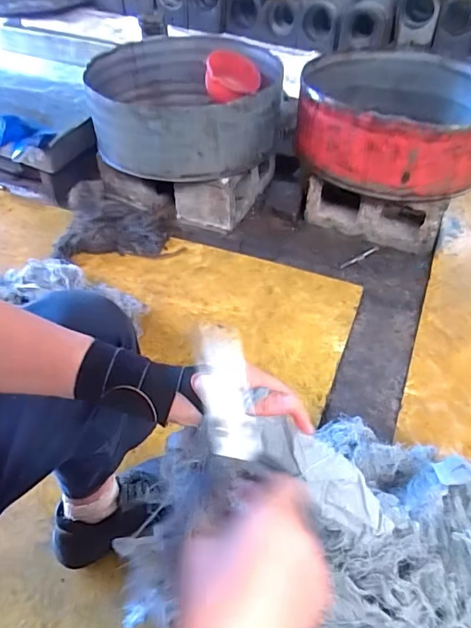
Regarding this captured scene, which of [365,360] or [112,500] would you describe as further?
[365,360]

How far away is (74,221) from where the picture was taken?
4.437 feet

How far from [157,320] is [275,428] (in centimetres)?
77.0

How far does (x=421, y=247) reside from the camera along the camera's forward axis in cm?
123.1

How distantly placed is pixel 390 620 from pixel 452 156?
3.085 feet

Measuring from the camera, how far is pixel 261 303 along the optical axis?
45.30 inches

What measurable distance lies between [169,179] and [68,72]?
113.7 centimetres

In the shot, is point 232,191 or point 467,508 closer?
point 467,508

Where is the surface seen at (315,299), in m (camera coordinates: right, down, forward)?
(0.205, -0.037, 1.142)

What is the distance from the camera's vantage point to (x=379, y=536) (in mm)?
529

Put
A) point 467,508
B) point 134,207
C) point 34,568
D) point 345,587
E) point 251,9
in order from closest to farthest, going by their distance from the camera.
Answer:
point 345,587
point 467,508
point 34,568
point 134,207
point 251,9

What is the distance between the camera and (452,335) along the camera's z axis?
1050 mm

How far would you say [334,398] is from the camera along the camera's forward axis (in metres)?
0.950

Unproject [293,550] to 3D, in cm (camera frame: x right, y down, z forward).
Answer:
(3.2, 12.7, 24.1)

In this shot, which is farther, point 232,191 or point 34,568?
point 232,191

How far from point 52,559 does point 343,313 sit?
0.787 meters

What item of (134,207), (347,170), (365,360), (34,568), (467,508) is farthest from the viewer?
(134,207)

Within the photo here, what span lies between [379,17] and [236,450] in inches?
98.62

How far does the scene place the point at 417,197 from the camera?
1124mm

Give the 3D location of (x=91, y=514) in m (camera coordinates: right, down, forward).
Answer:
(-0.220, 0.309, 0.696)

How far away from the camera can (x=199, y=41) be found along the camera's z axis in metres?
1.442

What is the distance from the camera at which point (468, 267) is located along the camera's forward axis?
1.210m

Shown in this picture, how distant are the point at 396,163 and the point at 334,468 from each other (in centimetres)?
83.0
